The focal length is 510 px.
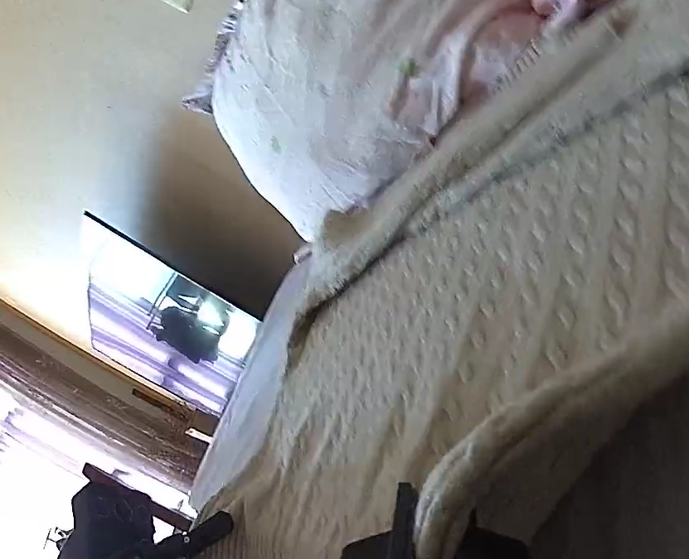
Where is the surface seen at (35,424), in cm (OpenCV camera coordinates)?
(-283.5, 111.1, 384.2)

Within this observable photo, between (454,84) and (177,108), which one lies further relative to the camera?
(177,108)

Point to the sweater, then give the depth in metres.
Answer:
(502, 296), 0.237 metres

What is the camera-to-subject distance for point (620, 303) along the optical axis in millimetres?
164

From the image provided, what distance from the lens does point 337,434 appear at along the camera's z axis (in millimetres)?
316

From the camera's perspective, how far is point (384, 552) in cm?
9.2

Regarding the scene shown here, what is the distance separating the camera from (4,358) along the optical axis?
124.82 inches

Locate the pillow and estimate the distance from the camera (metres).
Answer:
(369, 83), 0.535 metres

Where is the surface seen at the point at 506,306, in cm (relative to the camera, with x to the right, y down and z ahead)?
(7.5, 1.2, 22.9)

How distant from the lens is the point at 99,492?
0.370m

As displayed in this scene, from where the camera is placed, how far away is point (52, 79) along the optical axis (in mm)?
980

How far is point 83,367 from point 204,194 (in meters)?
2.683

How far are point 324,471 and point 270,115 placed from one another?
50.2cm

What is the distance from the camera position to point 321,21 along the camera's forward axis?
52.3 cm

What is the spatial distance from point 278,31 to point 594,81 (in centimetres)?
41.6

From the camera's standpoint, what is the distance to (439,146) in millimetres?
496

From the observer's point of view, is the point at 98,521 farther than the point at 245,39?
No

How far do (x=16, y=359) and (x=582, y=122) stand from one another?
396.6cm

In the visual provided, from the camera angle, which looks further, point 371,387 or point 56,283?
point 56,283
